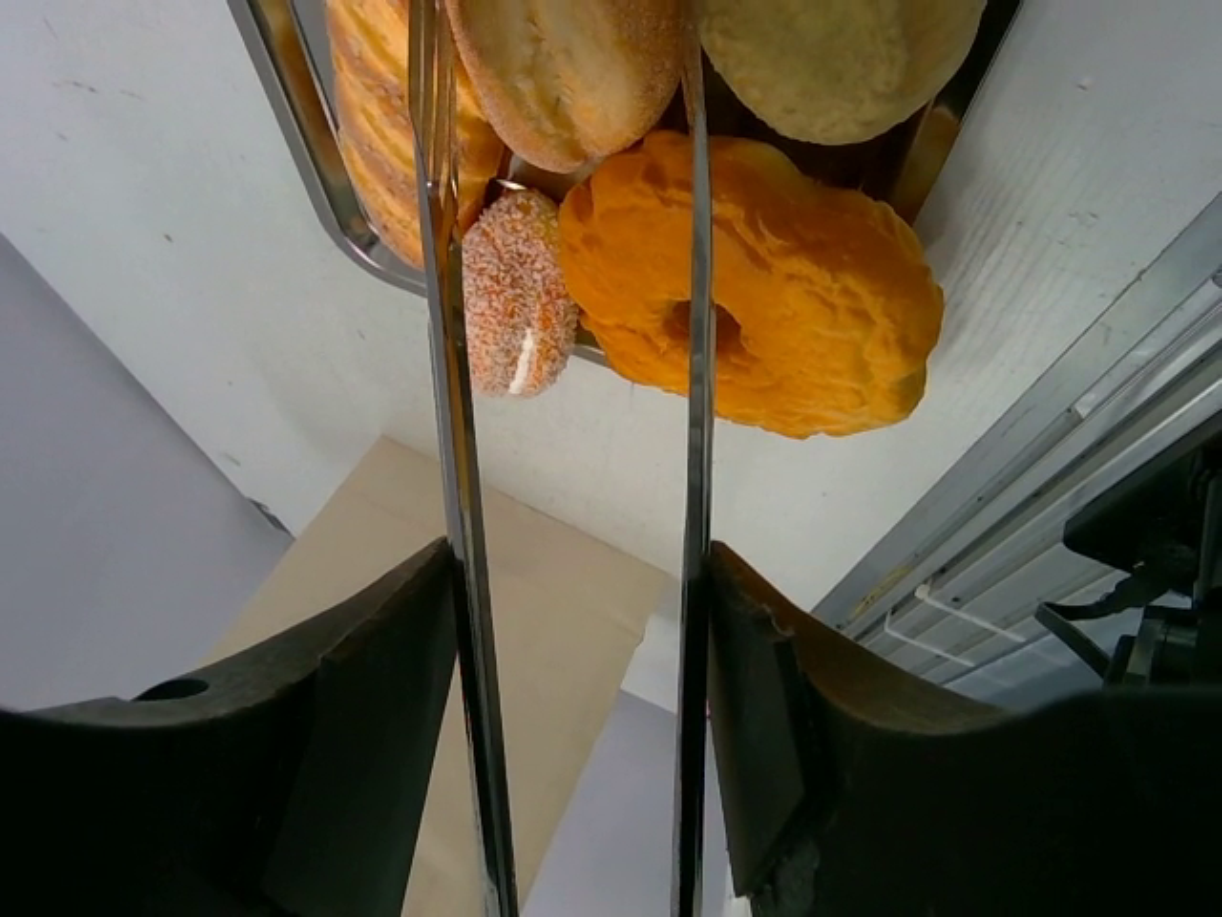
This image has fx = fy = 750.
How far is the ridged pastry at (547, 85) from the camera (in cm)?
20.4
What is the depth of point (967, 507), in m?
0.372
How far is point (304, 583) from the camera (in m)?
0.532
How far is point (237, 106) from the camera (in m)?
0.340
